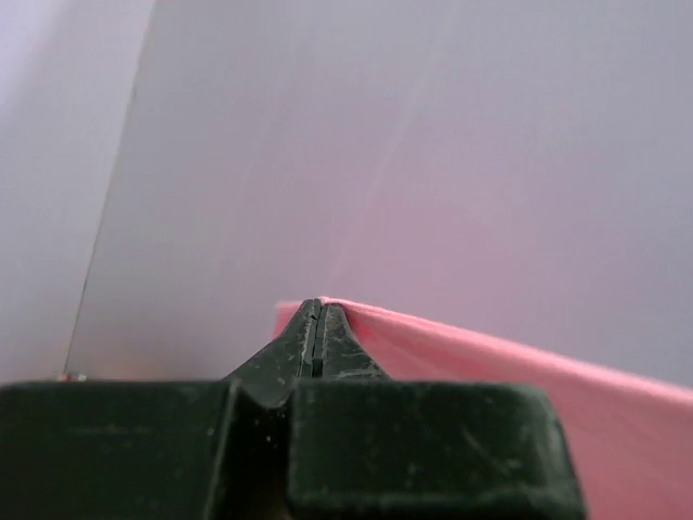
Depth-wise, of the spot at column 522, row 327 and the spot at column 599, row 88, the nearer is the spot at column 599, row 88.
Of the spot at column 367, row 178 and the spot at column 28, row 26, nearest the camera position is the spot at column 28, row 26.
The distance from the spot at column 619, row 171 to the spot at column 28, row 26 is 77.9 cm.
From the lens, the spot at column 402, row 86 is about 61.4 cm away.
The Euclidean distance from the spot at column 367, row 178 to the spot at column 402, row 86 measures 14.1 cm.
